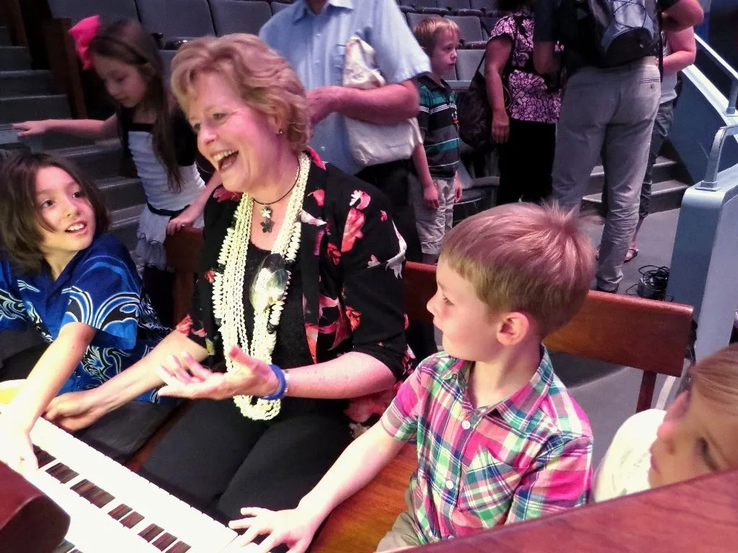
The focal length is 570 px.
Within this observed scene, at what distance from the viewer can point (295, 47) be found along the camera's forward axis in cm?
156

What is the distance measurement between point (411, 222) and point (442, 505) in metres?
0.95

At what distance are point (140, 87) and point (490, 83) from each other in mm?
1830

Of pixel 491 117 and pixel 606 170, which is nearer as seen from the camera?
pixel 606 170

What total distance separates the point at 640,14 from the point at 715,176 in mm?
649

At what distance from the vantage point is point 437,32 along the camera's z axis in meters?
2.80

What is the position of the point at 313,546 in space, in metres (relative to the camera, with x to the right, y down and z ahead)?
(-0.10, 0.49, 1.02)

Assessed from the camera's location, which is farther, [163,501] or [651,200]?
[651,200]

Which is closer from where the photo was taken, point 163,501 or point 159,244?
point 163,501

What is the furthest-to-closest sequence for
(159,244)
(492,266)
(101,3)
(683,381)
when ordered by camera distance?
(101,3) → (159,244) → (492,266) → (683,381)

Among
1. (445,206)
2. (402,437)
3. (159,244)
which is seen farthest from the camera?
(445,206)

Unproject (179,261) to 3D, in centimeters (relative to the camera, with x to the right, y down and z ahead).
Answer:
(-53, -4, 158)

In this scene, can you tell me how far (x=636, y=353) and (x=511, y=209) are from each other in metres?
0.48

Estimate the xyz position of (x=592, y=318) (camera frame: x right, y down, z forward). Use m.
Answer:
(0.44, 0.08, 1.12)

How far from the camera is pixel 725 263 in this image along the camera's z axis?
2.07 meters

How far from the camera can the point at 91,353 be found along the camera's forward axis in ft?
4.31

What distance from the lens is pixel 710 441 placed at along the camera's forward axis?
0.47 m

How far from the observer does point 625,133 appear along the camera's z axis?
2305 mm

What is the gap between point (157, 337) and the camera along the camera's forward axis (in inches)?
57.1

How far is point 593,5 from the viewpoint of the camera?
80.4 inches

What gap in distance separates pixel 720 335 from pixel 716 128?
2796 millimetres

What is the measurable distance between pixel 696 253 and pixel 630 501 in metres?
1.97

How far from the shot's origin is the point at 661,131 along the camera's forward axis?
321 centimetres
